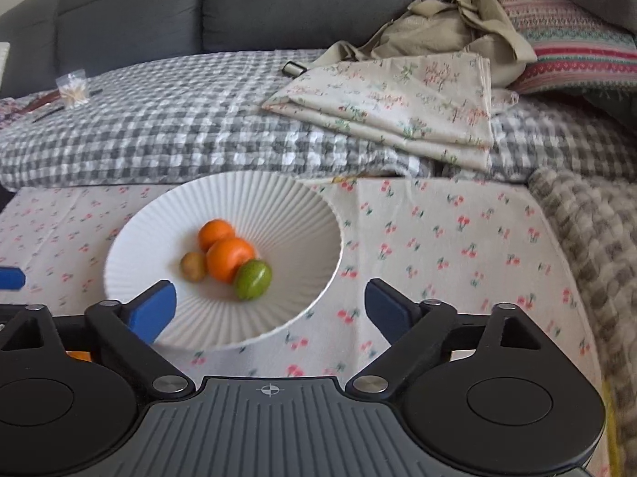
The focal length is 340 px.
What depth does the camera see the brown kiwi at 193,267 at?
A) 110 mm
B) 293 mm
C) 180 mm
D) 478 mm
B
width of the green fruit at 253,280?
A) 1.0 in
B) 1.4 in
B
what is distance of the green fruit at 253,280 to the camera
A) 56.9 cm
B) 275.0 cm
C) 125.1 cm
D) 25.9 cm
D
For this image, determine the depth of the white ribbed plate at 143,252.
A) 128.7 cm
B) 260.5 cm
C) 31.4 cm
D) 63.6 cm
C
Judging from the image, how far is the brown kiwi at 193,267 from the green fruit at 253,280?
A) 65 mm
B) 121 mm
A
